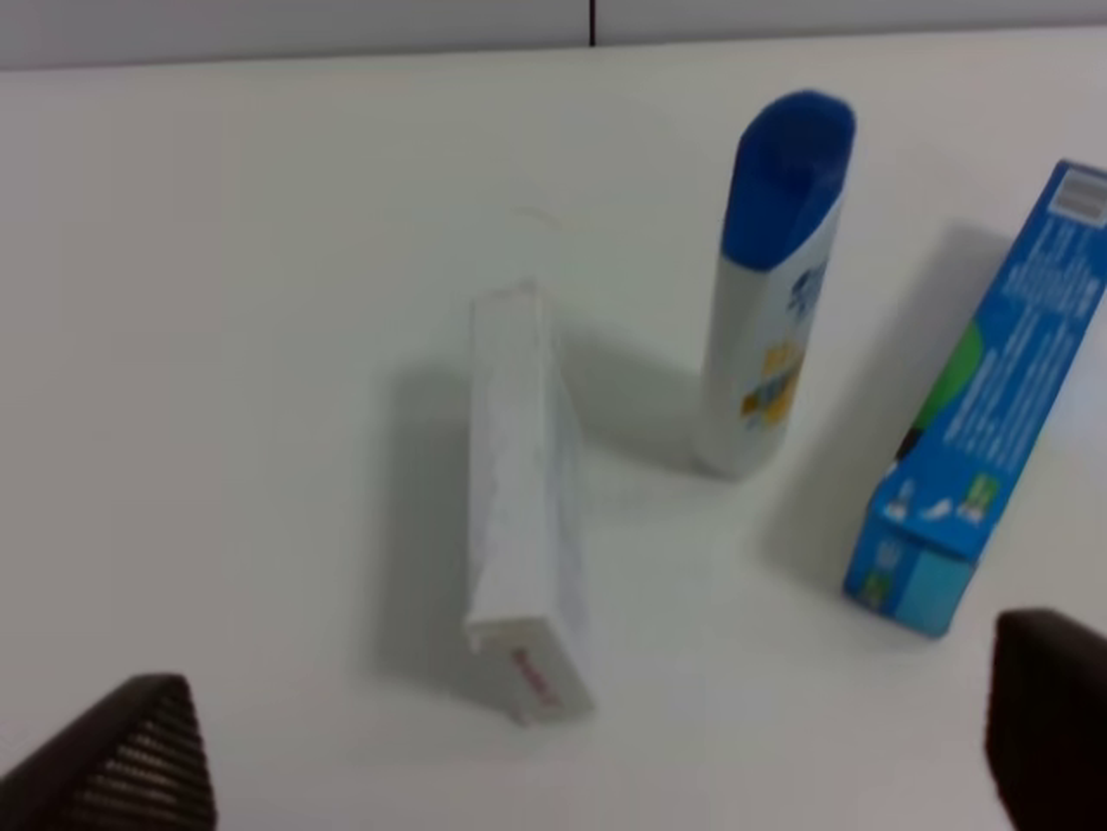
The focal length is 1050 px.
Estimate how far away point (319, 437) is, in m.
0.491
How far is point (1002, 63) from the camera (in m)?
0.666
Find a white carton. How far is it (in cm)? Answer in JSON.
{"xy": [528, 610], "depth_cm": 33.8}
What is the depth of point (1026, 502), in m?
0.460
